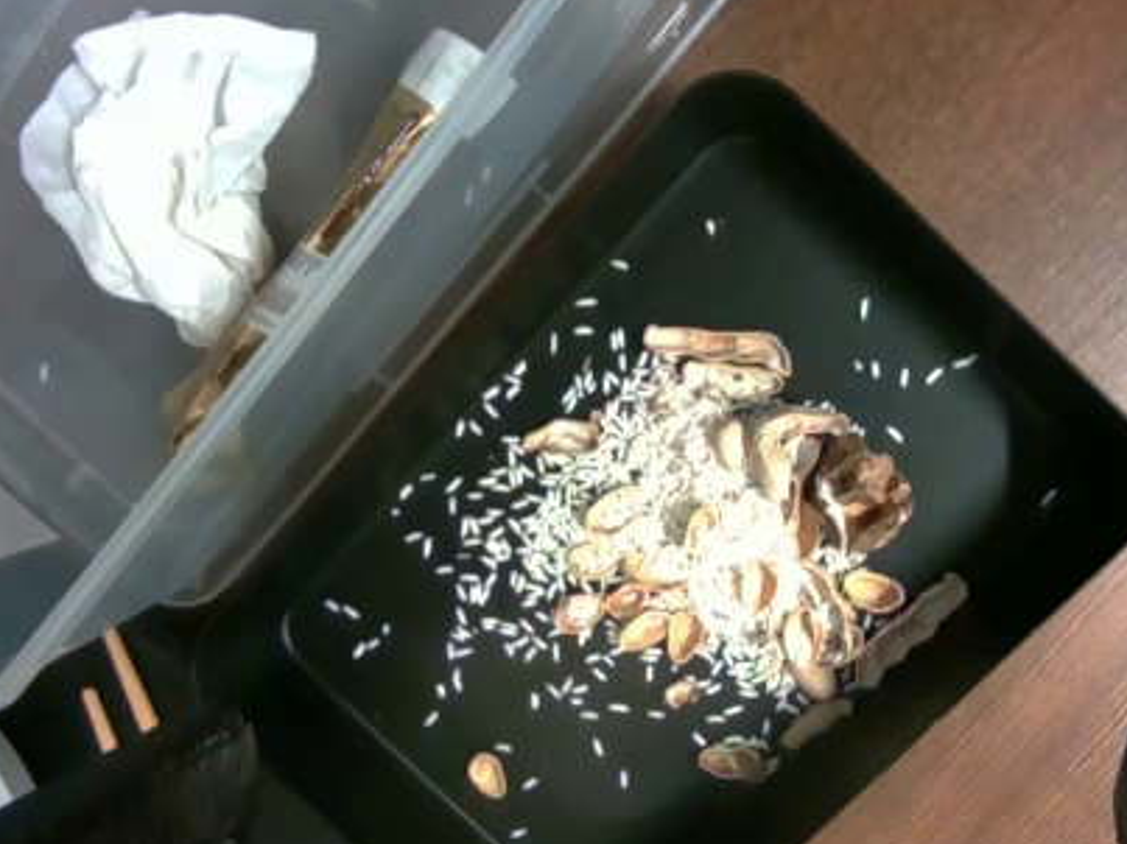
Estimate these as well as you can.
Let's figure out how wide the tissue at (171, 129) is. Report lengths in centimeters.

7.9cm

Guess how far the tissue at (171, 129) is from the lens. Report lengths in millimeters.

276mm

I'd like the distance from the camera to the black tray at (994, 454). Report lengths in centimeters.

30.2cm

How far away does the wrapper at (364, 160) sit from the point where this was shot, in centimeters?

29.5cm

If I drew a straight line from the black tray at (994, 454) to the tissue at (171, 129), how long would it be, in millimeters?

280mm

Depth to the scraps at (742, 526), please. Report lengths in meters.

0.304m

